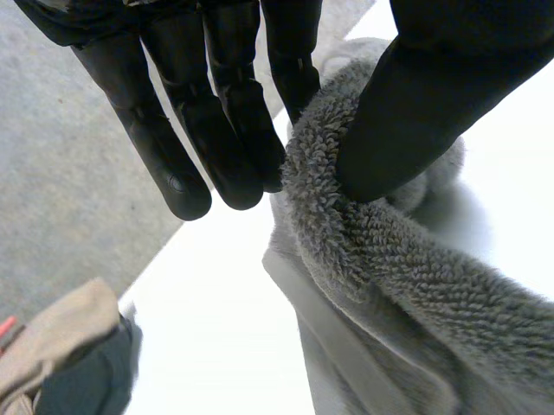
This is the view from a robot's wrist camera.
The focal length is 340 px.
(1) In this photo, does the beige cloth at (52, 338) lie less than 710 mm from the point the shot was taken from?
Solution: yes
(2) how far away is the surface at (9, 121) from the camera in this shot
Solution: roughly 581 mm
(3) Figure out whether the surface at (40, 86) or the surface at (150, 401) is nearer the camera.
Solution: the surface at (150, 401)
